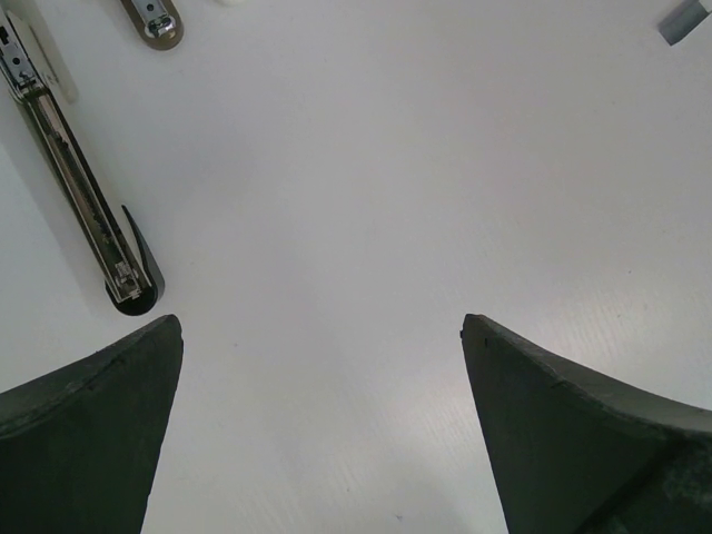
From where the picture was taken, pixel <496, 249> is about 0.328 m away.
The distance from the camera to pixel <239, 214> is 0.306 m.
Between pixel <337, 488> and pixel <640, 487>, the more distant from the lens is pixel <337, 488>.
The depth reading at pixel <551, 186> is 0.332 m.
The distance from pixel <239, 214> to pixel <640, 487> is 0.272 m.
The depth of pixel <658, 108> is 0.341 m.
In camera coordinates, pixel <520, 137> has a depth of 0.328 m.
